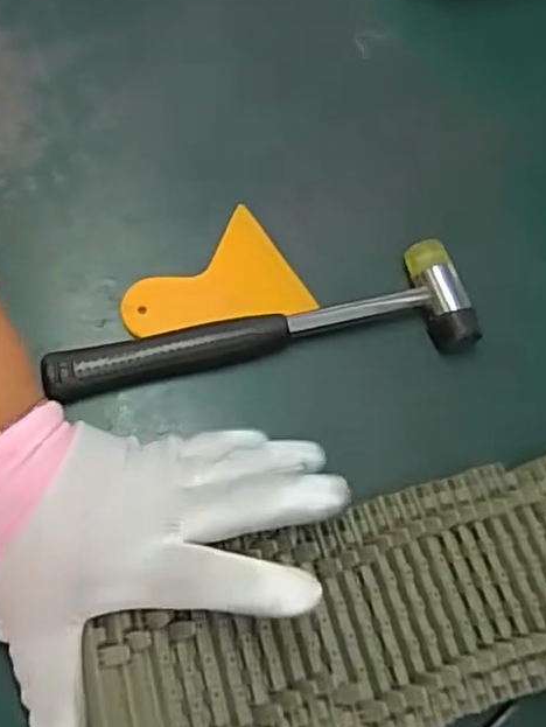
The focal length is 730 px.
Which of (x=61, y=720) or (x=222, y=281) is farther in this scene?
(x=222, y=281)

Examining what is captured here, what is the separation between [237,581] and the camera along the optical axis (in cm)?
30.3

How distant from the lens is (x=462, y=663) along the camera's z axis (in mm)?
334

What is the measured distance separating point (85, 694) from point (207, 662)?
0.051 meters

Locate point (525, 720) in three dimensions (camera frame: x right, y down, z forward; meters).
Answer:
(0.127, 0.177, 0.445)

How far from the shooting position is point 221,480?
0.338 m

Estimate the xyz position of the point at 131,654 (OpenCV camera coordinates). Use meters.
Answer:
(-0.060, 0.113, 0.321)

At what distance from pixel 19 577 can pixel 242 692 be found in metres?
0.100

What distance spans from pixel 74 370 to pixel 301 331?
12.4 cm

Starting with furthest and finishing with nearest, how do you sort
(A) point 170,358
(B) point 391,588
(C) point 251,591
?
(A) point 170,358, (B) point 391,588, (C) point 251,591

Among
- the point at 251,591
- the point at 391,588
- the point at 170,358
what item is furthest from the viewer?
the point at 170,358

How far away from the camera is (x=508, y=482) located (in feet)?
1.201

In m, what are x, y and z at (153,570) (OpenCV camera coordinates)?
(-0.050, 0.078, 0.309)

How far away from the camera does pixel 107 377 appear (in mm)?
381

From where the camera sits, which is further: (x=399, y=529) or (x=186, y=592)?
(x=399, y=529)

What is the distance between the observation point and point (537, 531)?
36.1 centimetres

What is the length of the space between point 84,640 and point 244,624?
0.066 metres

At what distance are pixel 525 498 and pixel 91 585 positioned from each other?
0.193 meters

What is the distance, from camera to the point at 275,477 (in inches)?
13.08

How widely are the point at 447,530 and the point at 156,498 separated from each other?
12.9 cm

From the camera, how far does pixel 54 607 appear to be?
316mm

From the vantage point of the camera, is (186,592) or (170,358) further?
(170,358)

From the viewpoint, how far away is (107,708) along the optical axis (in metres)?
0.319
